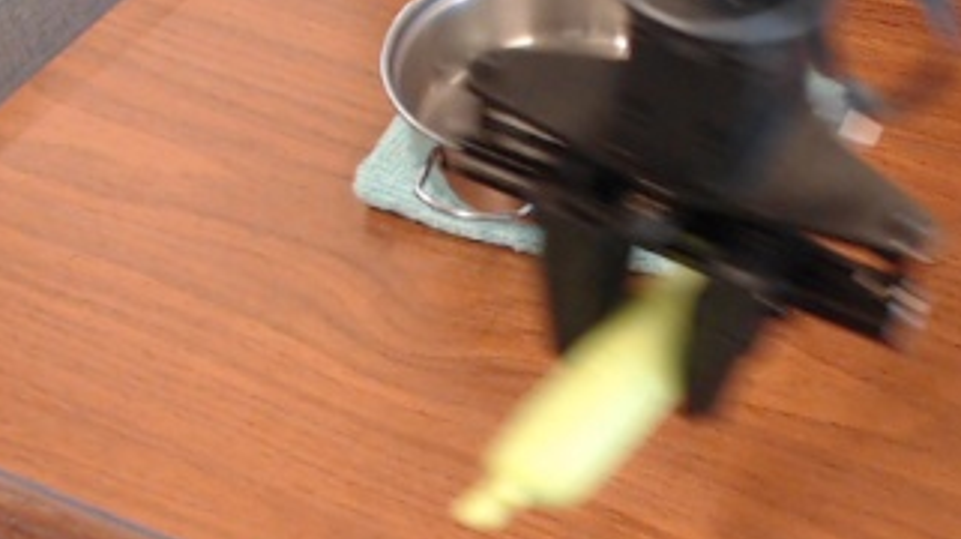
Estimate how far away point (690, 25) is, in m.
0.314
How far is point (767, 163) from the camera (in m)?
0.360
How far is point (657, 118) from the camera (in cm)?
34.4
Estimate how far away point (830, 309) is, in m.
0.369
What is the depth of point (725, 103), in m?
0.335
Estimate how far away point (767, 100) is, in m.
0.338
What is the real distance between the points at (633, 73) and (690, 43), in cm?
2.5
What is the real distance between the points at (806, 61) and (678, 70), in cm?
3.6
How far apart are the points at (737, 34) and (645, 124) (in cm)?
3.8
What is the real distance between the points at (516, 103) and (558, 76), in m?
0.012
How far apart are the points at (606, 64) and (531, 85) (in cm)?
1.7
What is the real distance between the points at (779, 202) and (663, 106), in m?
0.030
